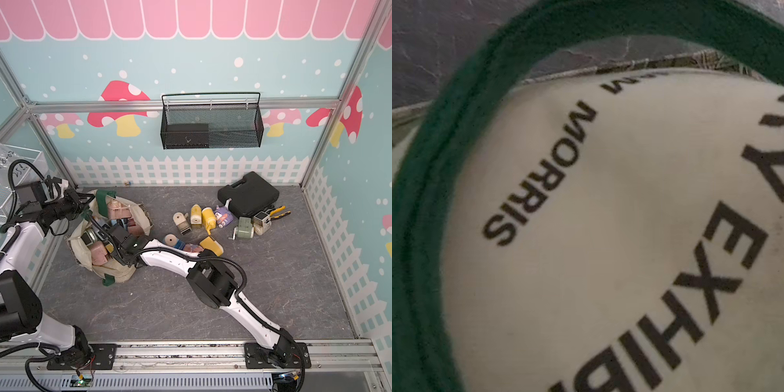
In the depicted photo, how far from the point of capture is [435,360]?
121mm

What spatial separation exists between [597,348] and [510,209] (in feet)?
0.135

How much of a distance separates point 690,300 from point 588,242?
0.096 feet

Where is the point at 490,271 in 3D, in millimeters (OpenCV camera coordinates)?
(-20, 16, 135)

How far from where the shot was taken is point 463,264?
0.137 m

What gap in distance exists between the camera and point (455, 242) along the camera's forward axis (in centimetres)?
14.1

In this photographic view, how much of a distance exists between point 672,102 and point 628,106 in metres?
0.012

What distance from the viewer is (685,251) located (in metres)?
0.120

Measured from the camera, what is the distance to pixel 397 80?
1.005ft

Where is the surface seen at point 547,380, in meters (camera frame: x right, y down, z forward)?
(-0.007, 0.036, 0.120)

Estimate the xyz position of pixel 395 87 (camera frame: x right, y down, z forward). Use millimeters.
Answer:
(-90, -52, 306)

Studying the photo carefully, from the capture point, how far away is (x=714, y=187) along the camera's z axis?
0.120 metres

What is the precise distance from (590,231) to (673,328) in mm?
31

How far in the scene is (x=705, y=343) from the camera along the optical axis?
0.111 m

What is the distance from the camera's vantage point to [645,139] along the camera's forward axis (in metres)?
0.134

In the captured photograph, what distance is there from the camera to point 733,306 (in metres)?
0.110
